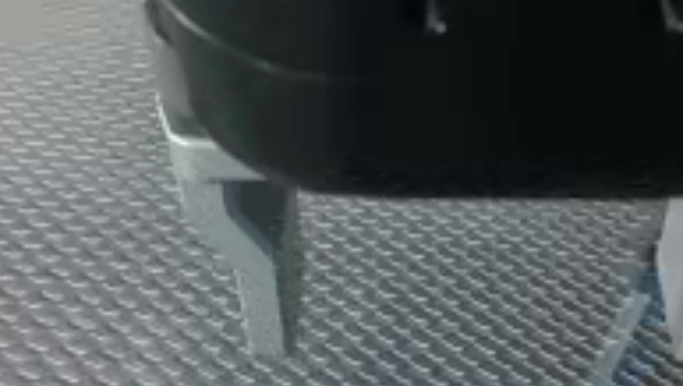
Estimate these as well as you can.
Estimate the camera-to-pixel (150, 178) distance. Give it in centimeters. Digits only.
71.4
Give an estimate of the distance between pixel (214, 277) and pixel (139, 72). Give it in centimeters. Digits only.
22.6
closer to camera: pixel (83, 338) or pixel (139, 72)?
pixel (83, 338)
